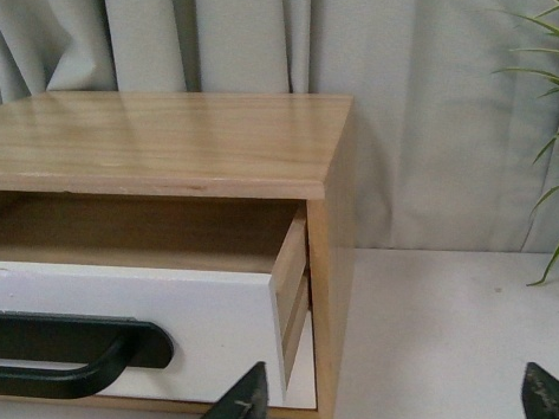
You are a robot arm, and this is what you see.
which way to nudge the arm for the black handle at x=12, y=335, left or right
Left!

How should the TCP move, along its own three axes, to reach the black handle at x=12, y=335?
Left 17.3 centimetres, down 7.4 centimetres, forward 10.5 centimetres

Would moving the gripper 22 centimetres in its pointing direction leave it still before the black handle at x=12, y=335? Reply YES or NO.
NO

